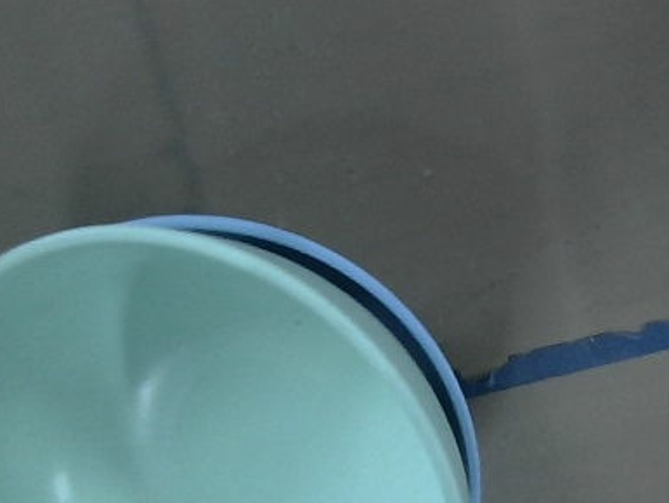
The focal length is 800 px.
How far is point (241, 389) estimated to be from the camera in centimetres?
21.3

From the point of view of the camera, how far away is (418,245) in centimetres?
23.8

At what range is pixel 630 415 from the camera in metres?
0.240

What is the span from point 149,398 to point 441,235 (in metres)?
0.094

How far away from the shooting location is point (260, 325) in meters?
0.206

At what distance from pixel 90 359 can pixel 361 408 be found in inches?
2.64

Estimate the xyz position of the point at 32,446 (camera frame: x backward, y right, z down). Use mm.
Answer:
(-200, -73, 47)

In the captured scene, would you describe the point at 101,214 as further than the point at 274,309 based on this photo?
Yes

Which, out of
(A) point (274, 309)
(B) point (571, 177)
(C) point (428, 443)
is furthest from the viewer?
(B) point (571, 177)

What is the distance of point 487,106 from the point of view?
231mm

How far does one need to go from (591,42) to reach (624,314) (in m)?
0.081

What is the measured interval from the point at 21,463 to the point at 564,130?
16.9cm

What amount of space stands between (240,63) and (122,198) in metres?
0.053

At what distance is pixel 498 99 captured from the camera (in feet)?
0.757

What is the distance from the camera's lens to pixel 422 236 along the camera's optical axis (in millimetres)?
238

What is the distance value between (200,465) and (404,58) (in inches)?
4.98

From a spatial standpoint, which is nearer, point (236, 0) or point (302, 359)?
point (302, 359)

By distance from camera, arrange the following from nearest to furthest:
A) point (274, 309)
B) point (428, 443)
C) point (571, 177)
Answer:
1. point (428, 443)
2. point (274, 309)
3. point (571, 177)

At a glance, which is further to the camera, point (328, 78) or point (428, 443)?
point (328, 78)

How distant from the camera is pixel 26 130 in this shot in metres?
0.243

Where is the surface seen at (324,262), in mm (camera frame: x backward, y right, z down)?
(-214, -2, 3)

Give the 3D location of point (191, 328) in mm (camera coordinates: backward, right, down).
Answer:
(-207, -36, 20)

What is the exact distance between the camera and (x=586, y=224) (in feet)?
0.766
